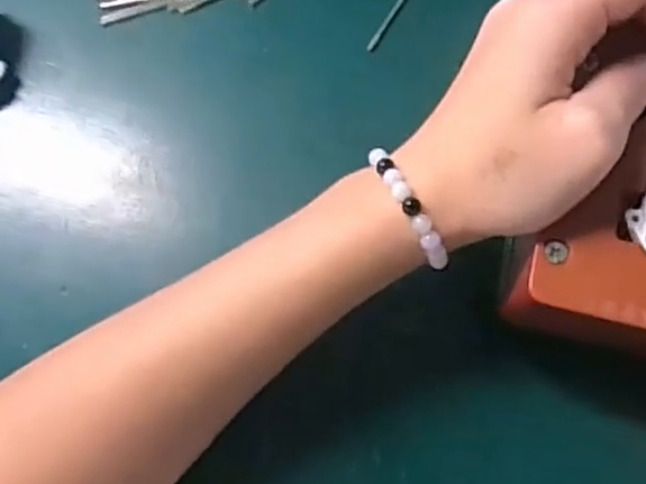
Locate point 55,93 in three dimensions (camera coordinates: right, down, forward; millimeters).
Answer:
(-115, -65, 305)

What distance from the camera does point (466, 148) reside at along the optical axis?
0.656ft

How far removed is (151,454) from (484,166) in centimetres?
13.1

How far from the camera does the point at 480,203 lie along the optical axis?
0.656 ft

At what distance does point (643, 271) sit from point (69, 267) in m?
0.213

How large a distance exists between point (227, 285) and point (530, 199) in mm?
94

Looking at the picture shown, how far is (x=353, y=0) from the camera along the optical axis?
1.017ft

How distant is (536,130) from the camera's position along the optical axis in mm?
189

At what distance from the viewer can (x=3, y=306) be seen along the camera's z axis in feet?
0.927

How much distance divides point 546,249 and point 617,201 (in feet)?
0.089

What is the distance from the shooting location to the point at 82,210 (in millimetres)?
288

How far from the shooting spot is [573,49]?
0.194 metres

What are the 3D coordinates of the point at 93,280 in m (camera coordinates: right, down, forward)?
(-0.091, 0.015, 0.284)

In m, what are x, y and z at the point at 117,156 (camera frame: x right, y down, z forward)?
(-0.085, -0.036, 0.293)

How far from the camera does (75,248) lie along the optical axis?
28.4 centimetres

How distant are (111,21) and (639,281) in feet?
0.798

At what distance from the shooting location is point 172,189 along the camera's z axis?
0.952ft
